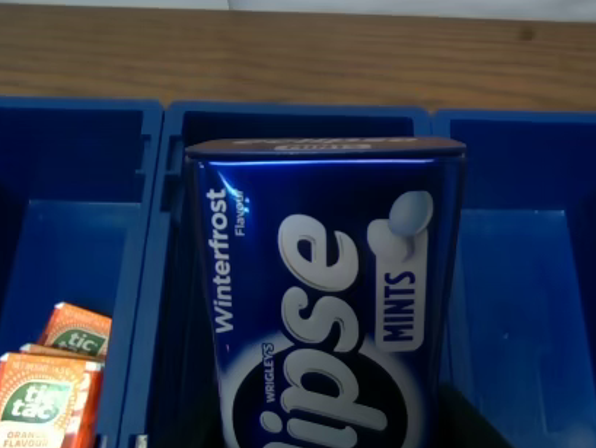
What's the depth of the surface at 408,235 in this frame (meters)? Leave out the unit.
0.061
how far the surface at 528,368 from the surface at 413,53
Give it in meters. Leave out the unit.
0.194
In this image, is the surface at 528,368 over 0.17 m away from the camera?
Yes.
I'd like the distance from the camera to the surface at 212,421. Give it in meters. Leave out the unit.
0.072
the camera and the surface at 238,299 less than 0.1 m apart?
Yes.
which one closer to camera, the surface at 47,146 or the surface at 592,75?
surface at 47,146
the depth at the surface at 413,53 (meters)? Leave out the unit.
0.292
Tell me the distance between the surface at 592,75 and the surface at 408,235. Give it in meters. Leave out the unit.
0.295
